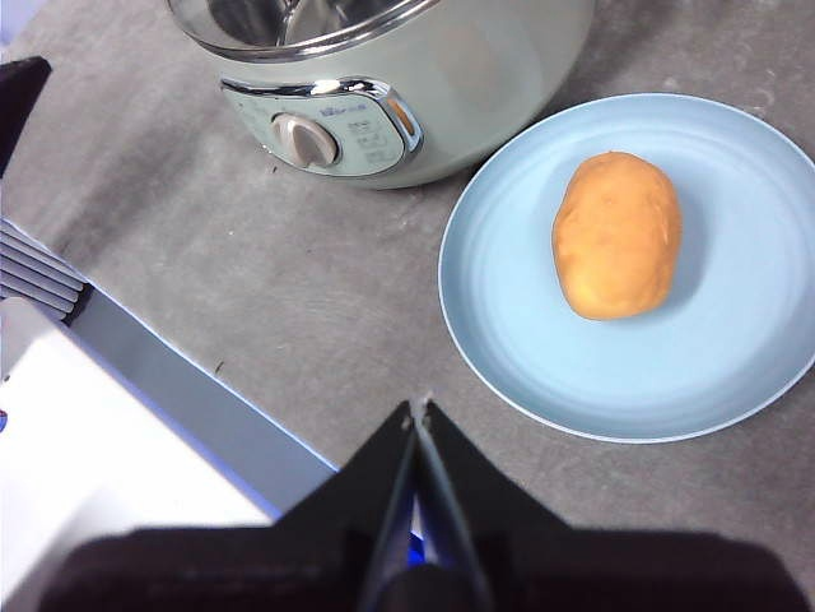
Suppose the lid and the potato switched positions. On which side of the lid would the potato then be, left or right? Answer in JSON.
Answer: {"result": "left"}
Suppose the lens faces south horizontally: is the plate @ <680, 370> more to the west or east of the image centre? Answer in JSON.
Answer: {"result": "west"}
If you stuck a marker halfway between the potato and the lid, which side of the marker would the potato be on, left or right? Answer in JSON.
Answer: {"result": "right"}
